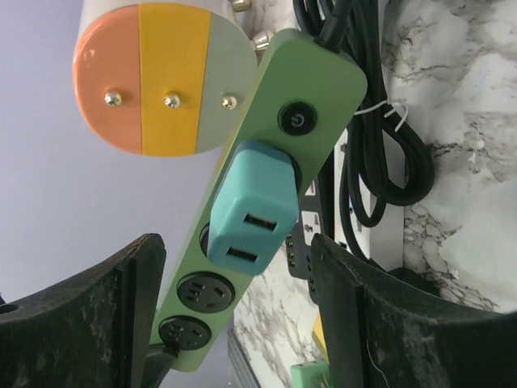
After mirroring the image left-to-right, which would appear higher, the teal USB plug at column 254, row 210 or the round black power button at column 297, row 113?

the round black power button

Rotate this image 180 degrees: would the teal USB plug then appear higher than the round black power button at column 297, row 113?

yes

